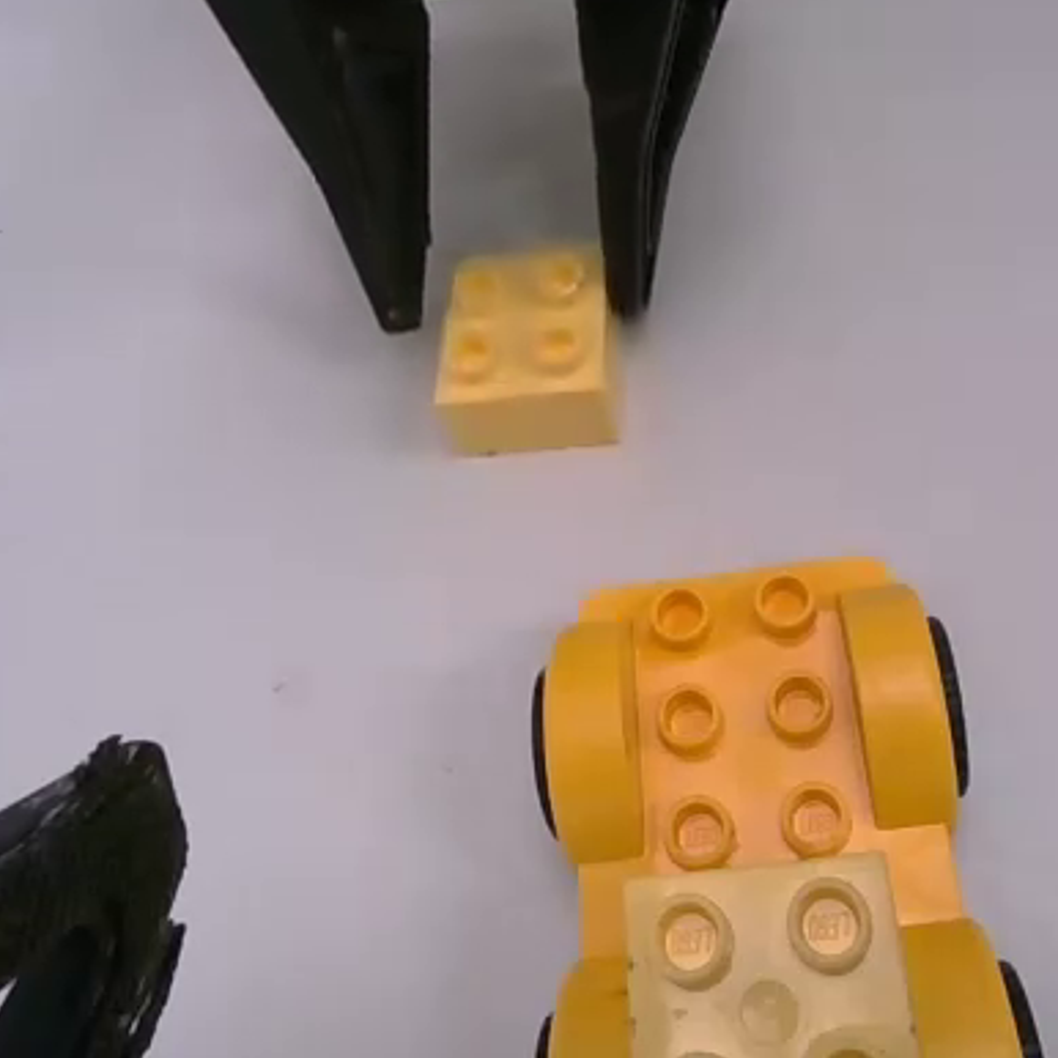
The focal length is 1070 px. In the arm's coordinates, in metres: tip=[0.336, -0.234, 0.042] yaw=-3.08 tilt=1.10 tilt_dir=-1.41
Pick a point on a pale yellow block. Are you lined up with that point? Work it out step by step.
Pale yellow block: pixel (768, 979)
Going straight down, the gripper lands at: (758, 897)
Offset right in the image ≈ 0.002 m
Offset up in the image ≈ -0.008 m
Image right, in the arm's axes = (cos(yaw), sin(yaw)) = (cos(-3.08), sin(-3.08)) = (-0.998, -0.062)
Image up, in the arm's axes = (-sin(yaw), cos(yaw)) = (0.062, -0.998)
Move = offset right × image right + offset up × image up = 0.002 × (-0.998, -0.062) + (-0.008) × (0.062, -0.998) = (-0.002, 0.008) m
Goal = tip + move = (0.336, -0.234) + (-0.002, 0.008) = (0.334, -0.226) m
Distance to move = √((-0.002)² + 0.008²) = 0.008 m
Lined up (within 0.02 m)? 0.008 < 0.02, so yes
